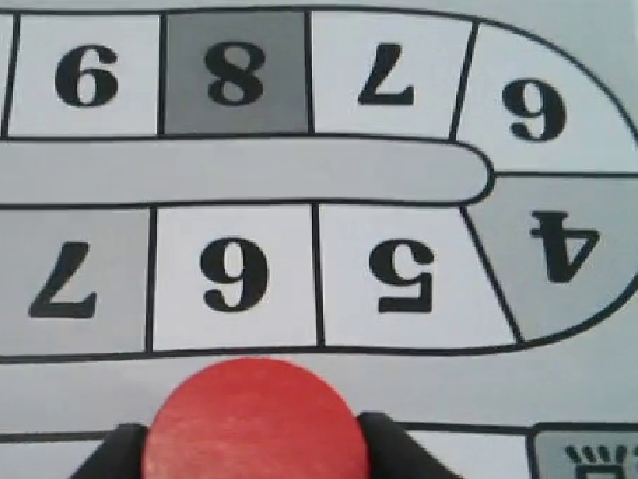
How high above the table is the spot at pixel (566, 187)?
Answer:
It's 0 millimeters up.
